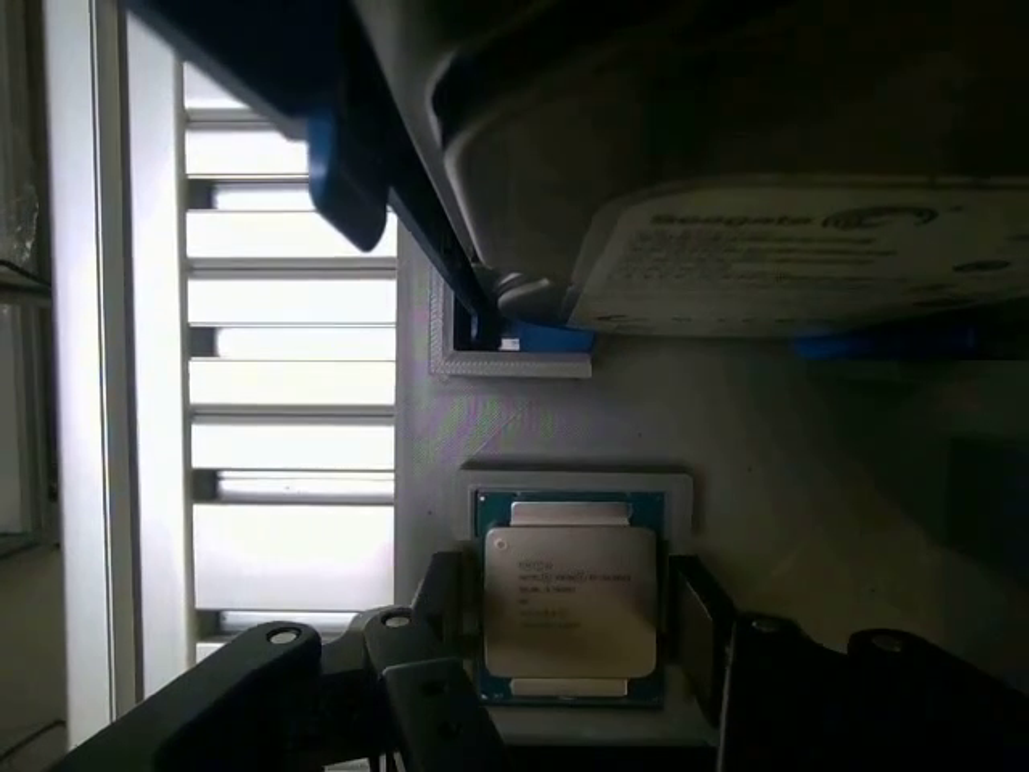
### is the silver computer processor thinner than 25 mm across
no

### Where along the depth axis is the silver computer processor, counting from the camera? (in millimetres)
approximately 151 mm

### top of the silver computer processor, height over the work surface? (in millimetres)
approximately 20 mm

